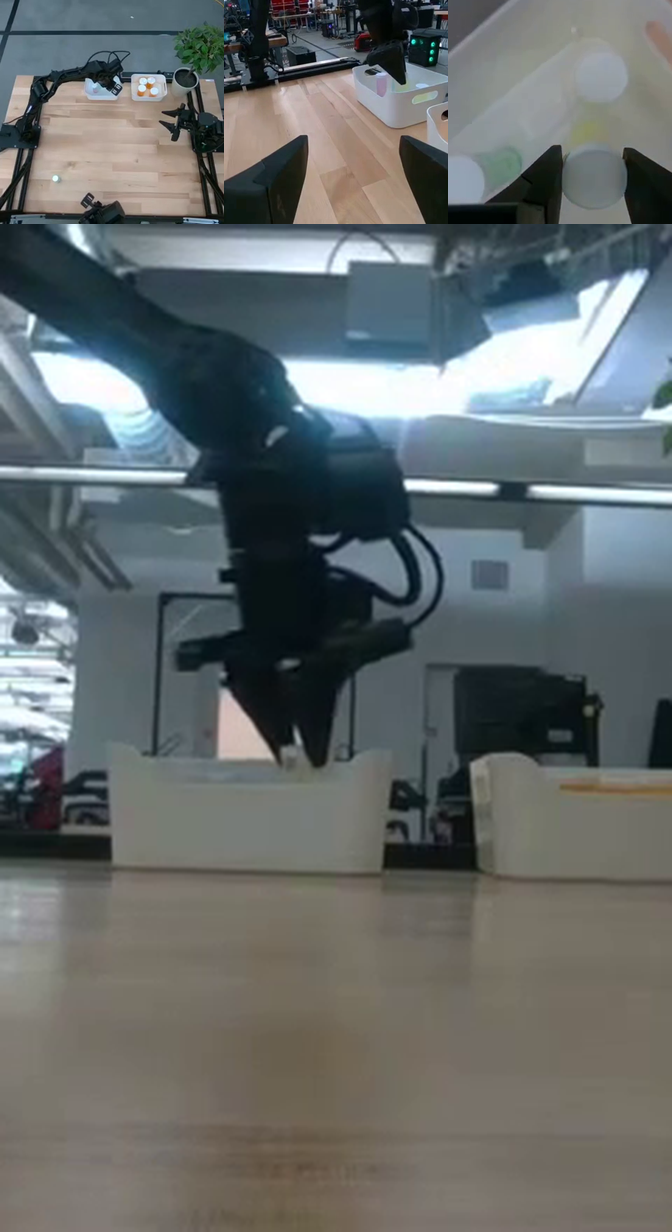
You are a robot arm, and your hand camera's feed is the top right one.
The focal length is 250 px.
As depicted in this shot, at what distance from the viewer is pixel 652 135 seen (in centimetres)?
17.7

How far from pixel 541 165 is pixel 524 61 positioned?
9.2cm

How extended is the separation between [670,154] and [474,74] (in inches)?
5.53

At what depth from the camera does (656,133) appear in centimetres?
17.7

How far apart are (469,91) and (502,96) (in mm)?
44

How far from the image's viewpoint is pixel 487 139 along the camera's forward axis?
190 mm

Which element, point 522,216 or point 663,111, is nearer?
point 522,216

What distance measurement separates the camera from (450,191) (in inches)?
4.84

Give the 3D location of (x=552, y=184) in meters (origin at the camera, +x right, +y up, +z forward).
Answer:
(-0.002, -0.022, 0.075)

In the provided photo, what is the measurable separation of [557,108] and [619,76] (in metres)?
0.07

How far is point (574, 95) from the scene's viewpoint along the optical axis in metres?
0.18

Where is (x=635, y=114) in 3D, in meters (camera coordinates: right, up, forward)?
(0.055, -0.002, 0.179)

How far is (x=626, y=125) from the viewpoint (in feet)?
0.59

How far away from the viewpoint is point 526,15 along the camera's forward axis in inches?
4.54

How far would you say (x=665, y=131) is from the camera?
0.18 meters

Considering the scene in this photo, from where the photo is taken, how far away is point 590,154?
0.312 feet

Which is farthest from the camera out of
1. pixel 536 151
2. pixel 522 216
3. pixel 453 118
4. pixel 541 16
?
pixel 536 151

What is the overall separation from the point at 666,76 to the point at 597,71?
8.2cm

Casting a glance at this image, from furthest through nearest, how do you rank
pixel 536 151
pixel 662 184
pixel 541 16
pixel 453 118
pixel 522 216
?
1. pixel 536 151
2. pixel 453 118
3. pixel 541 16
4. pixel 662 184
5. pixel 522 216

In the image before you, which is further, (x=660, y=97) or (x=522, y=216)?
(x=660, y=97)

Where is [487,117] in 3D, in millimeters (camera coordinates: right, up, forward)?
(-54, -4, 190)

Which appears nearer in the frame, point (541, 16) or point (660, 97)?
point (541, 16)

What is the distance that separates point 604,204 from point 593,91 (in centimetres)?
5.4
